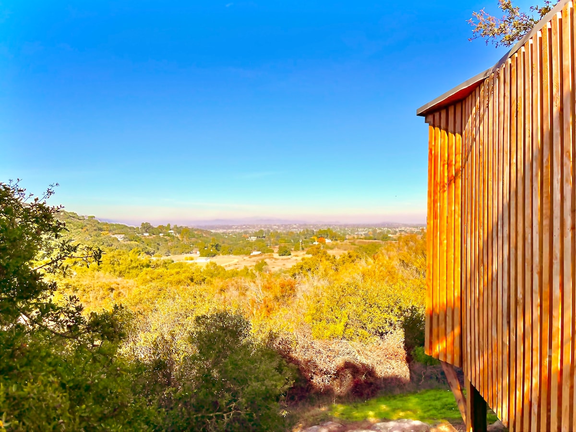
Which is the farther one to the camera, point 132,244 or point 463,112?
point 132,244

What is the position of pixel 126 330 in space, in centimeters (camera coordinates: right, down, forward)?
(-435, 310, 822)

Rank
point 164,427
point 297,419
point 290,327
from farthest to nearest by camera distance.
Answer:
point 290,327 > point 297,419 > point 164,427

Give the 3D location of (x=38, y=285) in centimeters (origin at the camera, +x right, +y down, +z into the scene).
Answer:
(-260, 73, 318)

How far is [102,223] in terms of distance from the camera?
29781 mm

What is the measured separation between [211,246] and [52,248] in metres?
27.3

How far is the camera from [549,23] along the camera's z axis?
181 centimetres

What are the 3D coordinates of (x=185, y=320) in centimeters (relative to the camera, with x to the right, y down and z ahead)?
(-293, 299, 873)

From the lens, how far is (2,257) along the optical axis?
270 centimetres

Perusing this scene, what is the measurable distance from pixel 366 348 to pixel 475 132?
989cm

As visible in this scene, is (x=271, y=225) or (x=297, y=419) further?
(x=271, y=225)

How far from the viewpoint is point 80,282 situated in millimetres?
16562

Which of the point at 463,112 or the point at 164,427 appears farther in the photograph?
the point at 164,427

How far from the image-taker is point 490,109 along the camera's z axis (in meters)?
2.61

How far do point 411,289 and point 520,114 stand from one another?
42.0ft

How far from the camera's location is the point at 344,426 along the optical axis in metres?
7.55

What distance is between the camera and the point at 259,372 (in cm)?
697

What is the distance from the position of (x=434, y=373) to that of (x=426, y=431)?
4.88 m

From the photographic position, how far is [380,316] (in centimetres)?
1185

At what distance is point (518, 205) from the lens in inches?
83.8

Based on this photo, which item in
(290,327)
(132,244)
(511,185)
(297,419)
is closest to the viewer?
(511,185)

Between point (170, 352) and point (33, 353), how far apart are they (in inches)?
244

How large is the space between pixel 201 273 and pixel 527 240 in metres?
18.2
